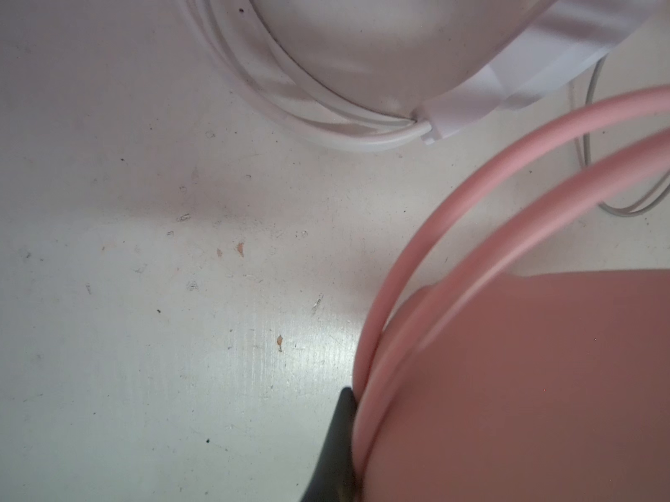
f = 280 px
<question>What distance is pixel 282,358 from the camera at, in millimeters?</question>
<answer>About 196 mm</answer>
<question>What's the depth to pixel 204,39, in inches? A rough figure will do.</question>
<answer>About 6 in</answer>
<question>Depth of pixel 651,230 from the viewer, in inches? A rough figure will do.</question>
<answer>About 9 in</answer>
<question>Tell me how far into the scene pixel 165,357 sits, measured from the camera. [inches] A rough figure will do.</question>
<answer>About 7 in</answer>
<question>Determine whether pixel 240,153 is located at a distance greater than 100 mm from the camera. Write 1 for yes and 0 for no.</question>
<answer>1</answer>
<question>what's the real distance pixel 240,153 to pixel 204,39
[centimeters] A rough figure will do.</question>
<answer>About 5 cm</answer>
